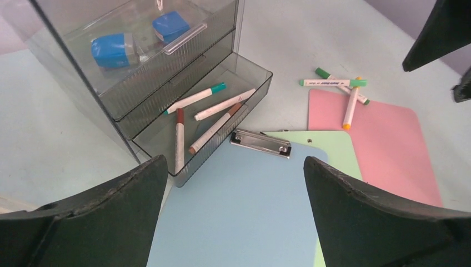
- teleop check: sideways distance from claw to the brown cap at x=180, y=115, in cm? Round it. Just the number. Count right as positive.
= -9
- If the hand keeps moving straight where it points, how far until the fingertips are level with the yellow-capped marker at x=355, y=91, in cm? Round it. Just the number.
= 27
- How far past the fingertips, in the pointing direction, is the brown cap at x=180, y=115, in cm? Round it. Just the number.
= 19
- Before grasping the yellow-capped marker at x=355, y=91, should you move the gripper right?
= yes
